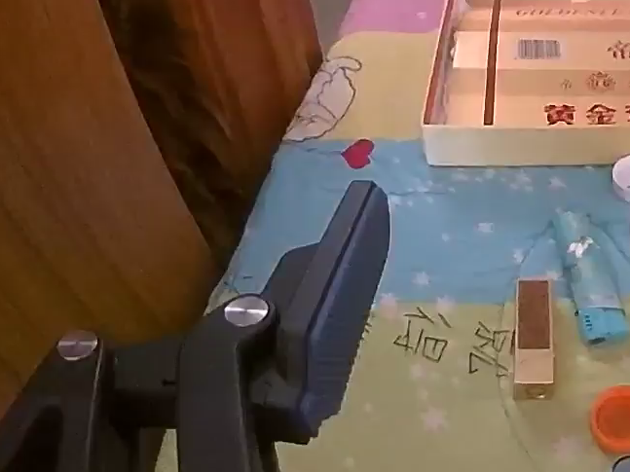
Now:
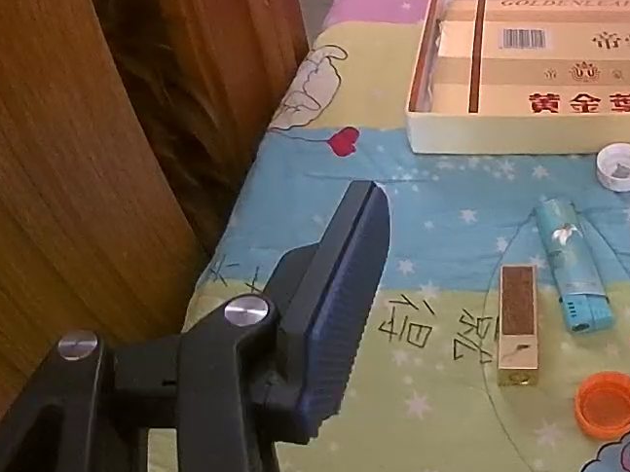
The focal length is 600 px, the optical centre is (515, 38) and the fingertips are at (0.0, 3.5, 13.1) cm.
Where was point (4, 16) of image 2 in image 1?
[14, 32]
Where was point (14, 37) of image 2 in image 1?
[24, 54]
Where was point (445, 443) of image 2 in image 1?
[461, 457]
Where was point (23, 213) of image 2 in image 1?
[36, 231]
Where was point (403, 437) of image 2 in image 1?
[419, 452]
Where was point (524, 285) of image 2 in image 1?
[540, 299]
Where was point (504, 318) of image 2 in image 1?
[520, 332]
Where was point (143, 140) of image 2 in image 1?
[157, 155]
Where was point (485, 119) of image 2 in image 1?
[500, 130]
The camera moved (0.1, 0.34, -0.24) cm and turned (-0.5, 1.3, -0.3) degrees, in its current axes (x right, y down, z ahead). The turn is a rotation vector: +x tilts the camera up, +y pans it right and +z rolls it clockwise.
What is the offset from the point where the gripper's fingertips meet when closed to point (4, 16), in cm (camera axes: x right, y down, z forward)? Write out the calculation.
Same point in image 1: (14, 32)
Lens distortion: too large to triangulate
Depth by eye ≈ 16.2 cm
Right of the camera ≈ -19.0 cm
Down from the camera ≈ -0.9 cm
From the fingertips = (right, down, depth) − fingertips = (-19.0, -0.9, 16.2) − (0.0, 3.5, 13.1) = (-19.0, -4.4, 3.1) cm
Between the fingers? no
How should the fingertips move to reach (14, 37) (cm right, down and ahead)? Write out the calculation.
Same point in image 1: (24, 54)
Lens distortion: too large to triangulate
Depth by eye ≈ 16.8 cm
Right of the camera ≈ -19.0 cm
Down from the camera ≈ -0.1 cm
From the fingertips = (right, down, depth) − fingertips = (-19.0, -0.1, 16.8) − (0.0, 3.5, 13.1) = (-19.0, -3.6, 3.7) cm
Between the fingers? no
